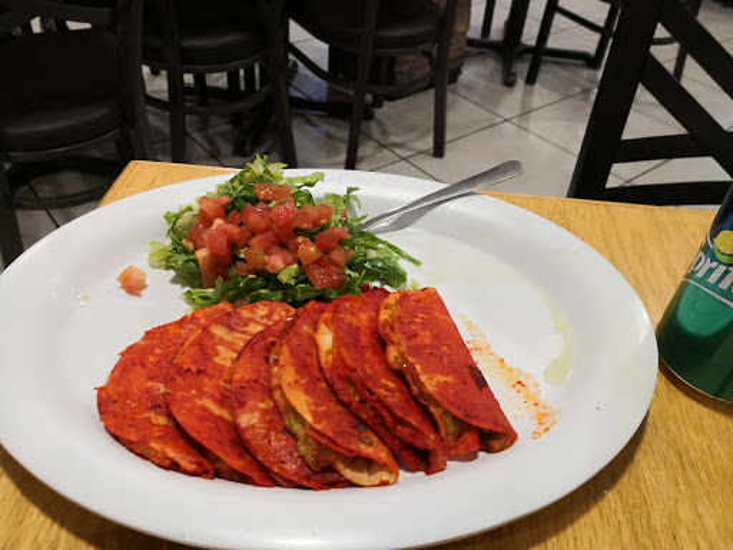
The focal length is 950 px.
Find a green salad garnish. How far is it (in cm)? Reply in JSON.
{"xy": [275, 244], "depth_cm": 54.7}
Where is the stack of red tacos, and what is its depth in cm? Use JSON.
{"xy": [307, 391], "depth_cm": 42.5}
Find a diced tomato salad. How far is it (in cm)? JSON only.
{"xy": [267, 238], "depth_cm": 54.3}
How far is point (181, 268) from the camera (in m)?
0.543
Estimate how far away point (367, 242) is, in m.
0.563
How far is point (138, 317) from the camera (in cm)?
50.6
